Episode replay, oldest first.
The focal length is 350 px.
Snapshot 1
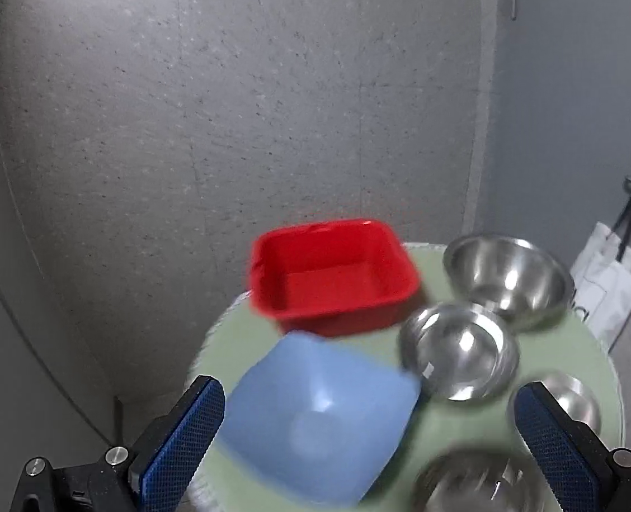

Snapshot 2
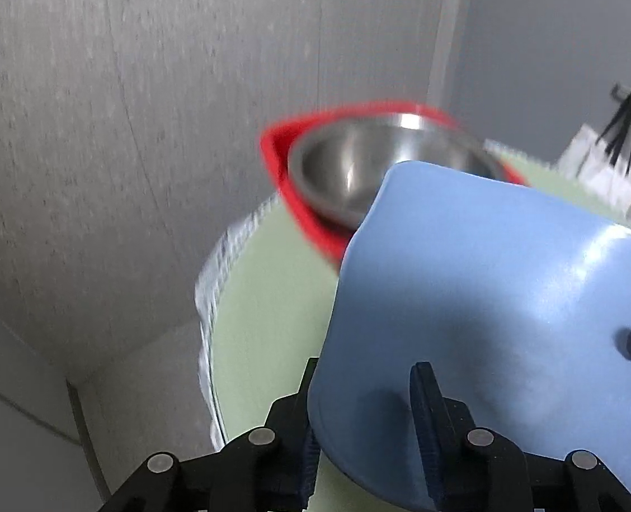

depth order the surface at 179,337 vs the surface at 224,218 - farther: the surface at 179,337
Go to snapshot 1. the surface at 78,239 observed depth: 113.1cm
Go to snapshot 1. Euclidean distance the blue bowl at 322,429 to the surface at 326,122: 112.9cm
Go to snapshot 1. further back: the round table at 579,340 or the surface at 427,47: the surface at 427,47
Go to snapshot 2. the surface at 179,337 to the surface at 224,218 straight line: 58.2cm
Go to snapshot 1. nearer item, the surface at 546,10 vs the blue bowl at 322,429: the blue bowl at 322,429
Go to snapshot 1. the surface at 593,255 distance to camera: 90.6cm
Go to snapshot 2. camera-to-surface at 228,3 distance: 71.0cm
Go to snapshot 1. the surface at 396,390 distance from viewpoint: 40.7cm
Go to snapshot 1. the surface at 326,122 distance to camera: 127.3cm
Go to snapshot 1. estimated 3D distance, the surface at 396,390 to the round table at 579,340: 38.9cm
